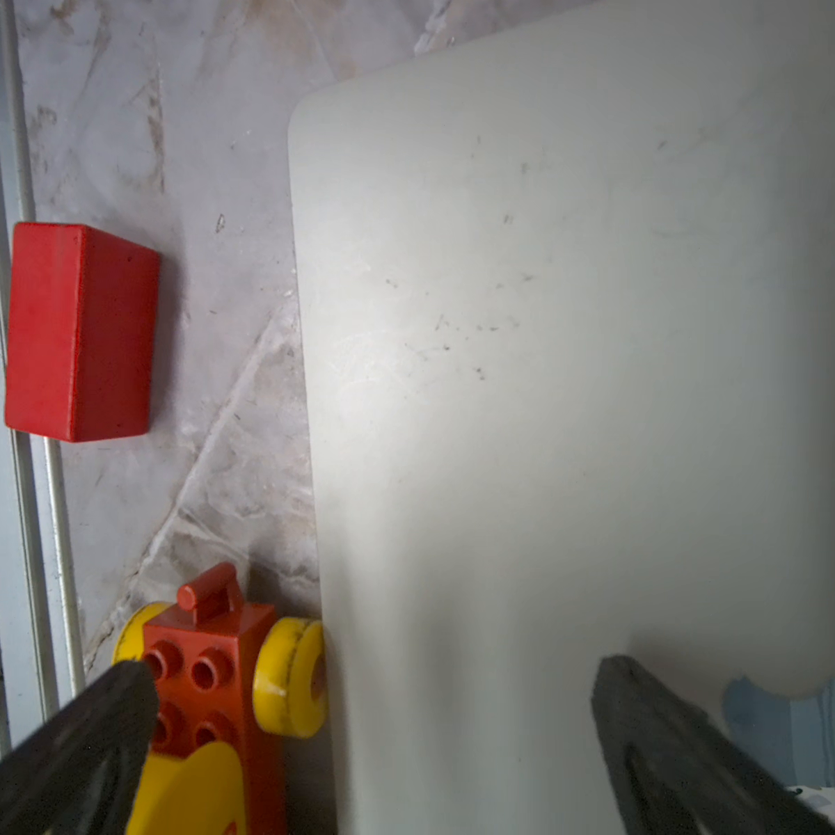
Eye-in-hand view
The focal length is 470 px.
Question: I'm aiming for the laptop lid at (585, 362): left or right from here?
Answer: right

Question: How far is the laptop lid at (585, 362) in front of your fingers, counting only the gripper's forward direction (cm)?
Answer: 4.2 cm

Question: In the gripper's frame of reference, is the laptop lid at (585, 362) up or down from the jaws' axis, and how much (cm)?
Answer: 4.9 cm up

